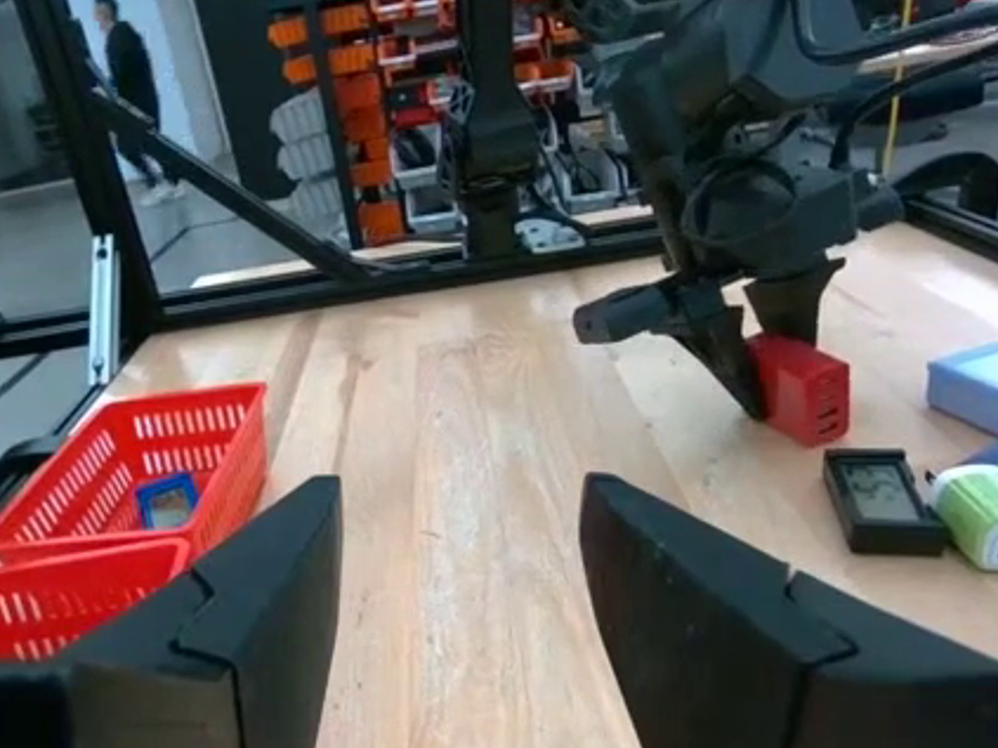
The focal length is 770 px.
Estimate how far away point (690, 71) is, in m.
0.351
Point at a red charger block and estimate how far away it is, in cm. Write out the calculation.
Pixel: (803, 378)
Edges: (798, 340), (798, 442)
Apparent size = 442 − 340 = 102 px
Physical size ≈ 5.5 cm
Depth = focal length × physical size / apparent size = 770 × 5.5 / 102 = 41.5 cm
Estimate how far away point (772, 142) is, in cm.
37.7
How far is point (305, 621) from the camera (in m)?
0.080
